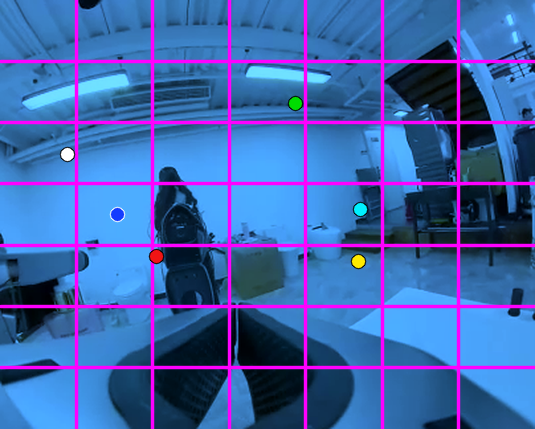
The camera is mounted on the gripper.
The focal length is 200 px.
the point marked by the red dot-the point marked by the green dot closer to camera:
The point marked by the red dot.
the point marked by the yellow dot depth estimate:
2.9m.
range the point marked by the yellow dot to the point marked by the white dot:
4.8m.
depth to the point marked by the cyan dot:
4.2m.
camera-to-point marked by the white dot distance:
2.0m.
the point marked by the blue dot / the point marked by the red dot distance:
0.9m.
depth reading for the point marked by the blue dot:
2.4m.
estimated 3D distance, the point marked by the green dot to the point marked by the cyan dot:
2.6m.
